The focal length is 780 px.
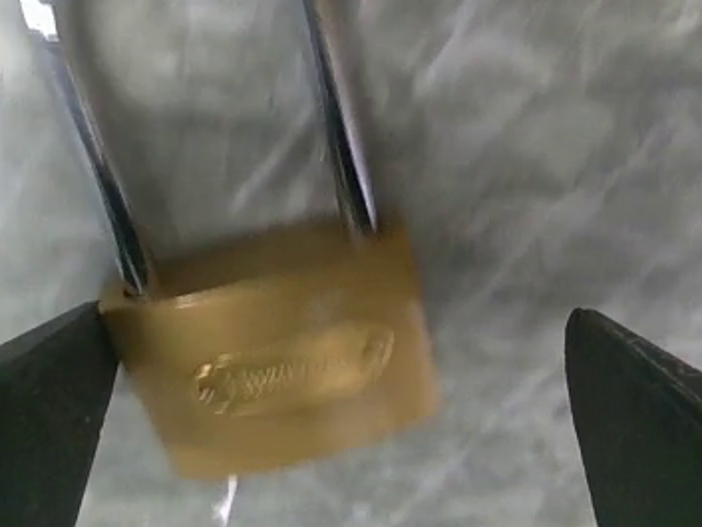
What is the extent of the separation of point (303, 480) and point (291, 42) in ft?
0.338

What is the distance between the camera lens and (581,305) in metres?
0.170

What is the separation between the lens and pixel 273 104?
0.448 ft

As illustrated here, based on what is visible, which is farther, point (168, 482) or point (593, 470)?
point (168, 482)

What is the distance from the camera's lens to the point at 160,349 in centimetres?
14.2

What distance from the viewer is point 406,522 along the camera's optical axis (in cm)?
19.8

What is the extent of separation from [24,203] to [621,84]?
0.367 ft

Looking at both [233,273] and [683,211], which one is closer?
[233,273]

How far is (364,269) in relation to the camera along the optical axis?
0.457 ft

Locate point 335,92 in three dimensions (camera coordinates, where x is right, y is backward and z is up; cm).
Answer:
(-0.3, -13.7, 3.0)

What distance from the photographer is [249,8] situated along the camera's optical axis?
5.03 inches

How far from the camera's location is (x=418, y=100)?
5.53 inches

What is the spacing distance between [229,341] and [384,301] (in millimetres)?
29

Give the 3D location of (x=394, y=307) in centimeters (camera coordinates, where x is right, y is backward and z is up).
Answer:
(0.8, -14.3, -0.8)

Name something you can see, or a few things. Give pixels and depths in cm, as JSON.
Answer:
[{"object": "brass padlock", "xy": [279, 360], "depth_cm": 14.1}]

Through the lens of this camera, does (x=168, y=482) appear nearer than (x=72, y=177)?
No

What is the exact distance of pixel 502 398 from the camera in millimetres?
181

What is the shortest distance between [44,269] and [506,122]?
91 mm
